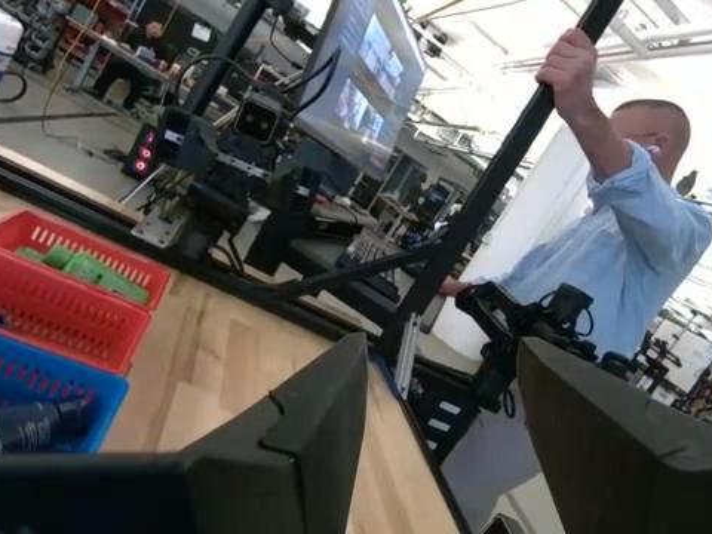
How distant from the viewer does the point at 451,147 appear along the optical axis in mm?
4008

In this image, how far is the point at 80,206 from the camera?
596 mm

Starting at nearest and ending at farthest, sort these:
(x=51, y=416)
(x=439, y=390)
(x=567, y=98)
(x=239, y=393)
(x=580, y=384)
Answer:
1. (x=580, y=384)
2. (x=51, y=416)
3. (x=239, y=393)
4. (x=567, y=98)
5. (x=439, y=390)

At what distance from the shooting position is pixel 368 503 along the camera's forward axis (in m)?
0.39

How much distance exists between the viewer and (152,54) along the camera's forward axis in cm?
372.1

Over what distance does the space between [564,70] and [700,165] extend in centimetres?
401.7

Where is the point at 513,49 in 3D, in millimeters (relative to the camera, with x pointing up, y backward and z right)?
(1881, -4046, 1370)

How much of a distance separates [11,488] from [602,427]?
0.07 metres

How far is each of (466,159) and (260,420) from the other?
409.1cm

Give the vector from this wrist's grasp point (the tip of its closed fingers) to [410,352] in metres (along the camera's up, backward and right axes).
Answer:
(-0.104, -0.587, 0.060)

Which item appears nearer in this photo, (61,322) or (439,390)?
(61,322)

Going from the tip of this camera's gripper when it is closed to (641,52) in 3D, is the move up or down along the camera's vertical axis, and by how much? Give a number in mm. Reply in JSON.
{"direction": "up", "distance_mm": 1429}

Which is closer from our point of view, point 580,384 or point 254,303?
point 580,384

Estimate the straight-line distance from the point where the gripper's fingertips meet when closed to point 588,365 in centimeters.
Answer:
3.2

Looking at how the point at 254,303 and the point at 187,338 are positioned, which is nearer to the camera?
the point at 187,338

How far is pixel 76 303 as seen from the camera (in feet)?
1.20

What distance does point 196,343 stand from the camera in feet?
1.50

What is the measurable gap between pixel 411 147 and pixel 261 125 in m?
3.75

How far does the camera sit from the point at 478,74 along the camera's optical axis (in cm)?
418.0

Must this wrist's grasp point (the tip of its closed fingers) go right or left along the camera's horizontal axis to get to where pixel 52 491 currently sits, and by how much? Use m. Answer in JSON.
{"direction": "left", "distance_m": 0.042}

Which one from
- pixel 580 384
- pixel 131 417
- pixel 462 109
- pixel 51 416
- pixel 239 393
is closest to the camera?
pixel 580 384

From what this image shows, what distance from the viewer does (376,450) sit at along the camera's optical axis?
46.2cm

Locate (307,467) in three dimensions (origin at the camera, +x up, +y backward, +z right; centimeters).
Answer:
(-2.6, -6.2, -0.6)

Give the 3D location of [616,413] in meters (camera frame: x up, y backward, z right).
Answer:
(-0.021, -0.066, 0.038)

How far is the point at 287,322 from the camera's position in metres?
0.59

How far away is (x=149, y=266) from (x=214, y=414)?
0.15m

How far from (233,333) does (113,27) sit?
4016mm
